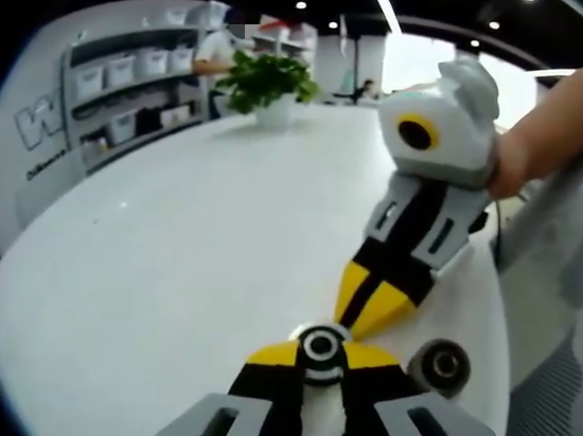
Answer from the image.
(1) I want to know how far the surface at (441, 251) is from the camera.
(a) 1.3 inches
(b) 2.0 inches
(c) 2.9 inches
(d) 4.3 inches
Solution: (d) 4.3 inches
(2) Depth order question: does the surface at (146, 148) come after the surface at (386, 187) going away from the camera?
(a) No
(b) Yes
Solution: (b) Yes
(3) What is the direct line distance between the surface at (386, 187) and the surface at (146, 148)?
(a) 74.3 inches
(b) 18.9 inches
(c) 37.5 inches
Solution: (c) 37.5 inches
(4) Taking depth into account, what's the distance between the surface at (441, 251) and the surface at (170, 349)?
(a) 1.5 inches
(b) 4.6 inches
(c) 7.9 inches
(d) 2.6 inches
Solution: (c) 7.9 inches
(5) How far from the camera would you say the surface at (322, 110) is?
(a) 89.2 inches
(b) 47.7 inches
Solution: (b) 47.7 inches
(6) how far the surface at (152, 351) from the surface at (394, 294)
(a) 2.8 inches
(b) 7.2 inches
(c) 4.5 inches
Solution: (b) 7.2 inches
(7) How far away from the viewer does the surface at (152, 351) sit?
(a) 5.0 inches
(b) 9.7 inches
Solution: (a) 5.0 inches
